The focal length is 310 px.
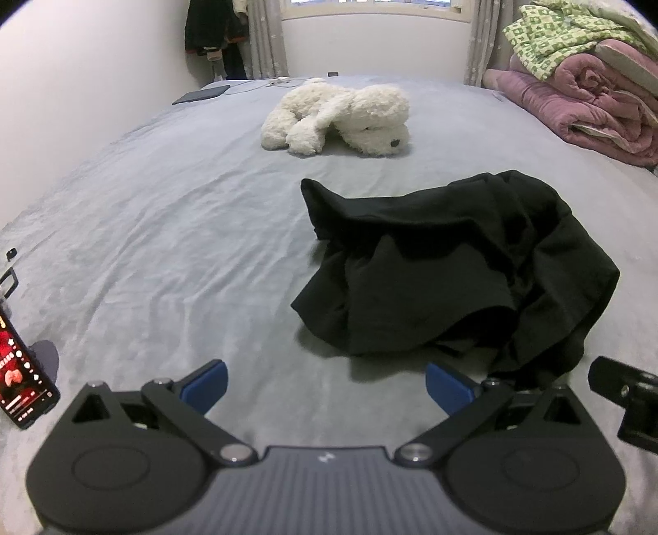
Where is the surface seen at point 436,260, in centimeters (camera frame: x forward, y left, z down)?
(19.6, -7.4, -1.9)

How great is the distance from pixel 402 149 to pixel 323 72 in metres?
2.12

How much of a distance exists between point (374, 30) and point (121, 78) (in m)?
1.72

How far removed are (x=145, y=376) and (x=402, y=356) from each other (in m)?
0.19

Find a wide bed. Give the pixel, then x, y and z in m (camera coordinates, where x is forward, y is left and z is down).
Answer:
[164,246], at (0.314, 0.185, -0.048)

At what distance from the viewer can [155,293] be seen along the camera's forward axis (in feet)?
0.86

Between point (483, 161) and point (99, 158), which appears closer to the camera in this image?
point (483, 161)

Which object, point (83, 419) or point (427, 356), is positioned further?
point (427, 356)

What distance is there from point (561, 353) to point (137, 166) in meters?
0.77

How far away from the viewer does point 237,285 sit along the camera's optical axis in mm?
263

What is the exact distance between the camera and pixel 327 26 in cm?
167.0

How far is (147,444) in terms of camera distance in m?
0.05

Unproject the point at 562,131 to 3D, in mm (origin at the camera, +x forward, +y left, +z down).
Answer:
(594, -677, -449)

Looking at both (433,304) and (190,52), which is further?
(190,52)

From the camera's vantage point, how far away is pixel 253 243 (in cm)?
30.3

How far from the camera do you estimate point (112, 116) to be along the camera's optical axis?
114.0 centimetres

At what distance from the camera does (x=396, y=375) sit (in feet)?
0.64

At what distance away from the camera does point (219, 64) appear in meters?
1.83
